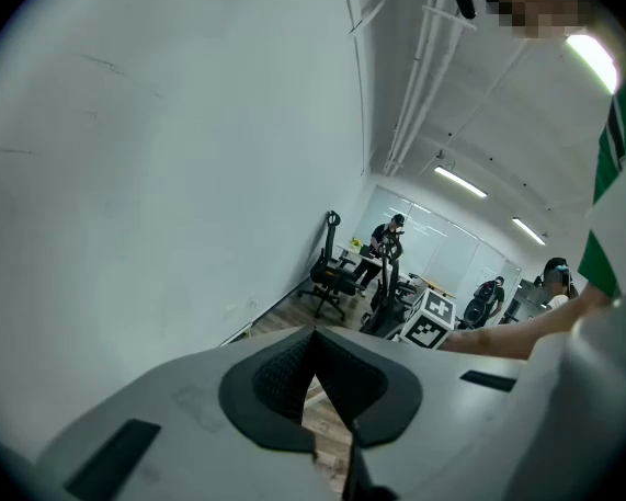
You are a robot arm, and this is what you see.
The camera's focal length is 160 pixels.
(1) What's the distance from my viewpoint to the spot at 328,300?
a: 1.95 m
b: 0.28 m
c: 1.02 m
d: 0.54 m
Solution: a
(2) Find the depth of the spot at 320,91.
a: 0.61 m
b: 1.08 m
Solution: a
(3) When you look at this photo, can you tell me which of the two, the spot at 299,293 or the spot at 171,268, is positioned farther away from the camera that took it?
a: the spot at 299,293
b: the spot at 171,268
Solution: a
